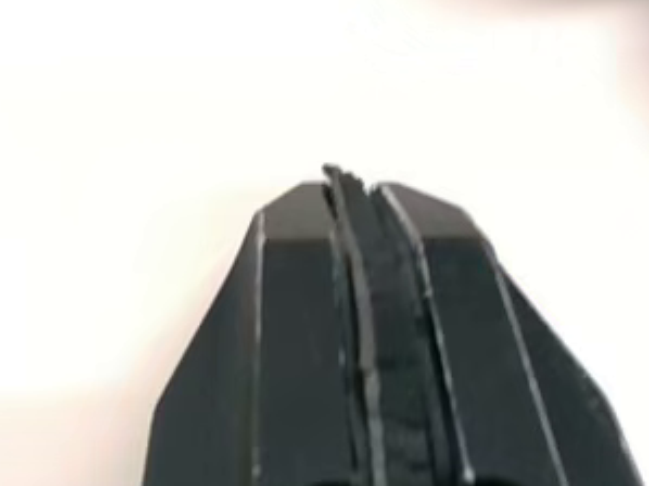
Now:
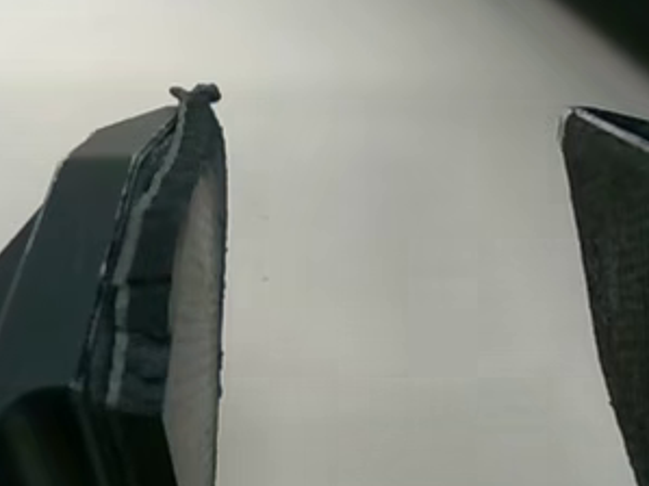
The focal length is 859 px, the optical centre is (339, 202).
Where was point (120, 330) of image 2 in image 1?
on the gripper
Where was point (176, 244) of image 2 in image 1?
on the gripper
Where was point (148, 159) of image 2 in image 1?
on the gripper
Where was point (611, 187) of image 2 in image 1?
on the gripper
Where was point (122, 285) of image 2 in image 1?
on the gripper
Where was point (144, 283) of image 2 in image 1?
on the gripper
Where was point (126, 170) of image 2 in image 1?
on the gripper
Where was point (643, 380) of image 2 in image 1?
on the gripper
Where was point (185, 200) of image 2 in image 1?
on the gripper
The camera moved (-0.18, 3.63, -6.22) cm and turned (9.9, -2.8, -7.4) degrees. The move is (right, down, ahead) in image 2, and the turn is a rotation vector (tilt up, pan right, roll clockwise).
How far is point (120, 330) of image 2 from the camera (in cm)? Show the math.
Match in image 1: it moves with the camera, so can't triangulate
Depth by eye ≈ 6.0 cm
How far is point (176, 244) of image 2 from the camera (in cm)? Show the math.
Match in image 1: it moves with the camera, so can't triangulate
Depth by eye ≈ 6.5 cm
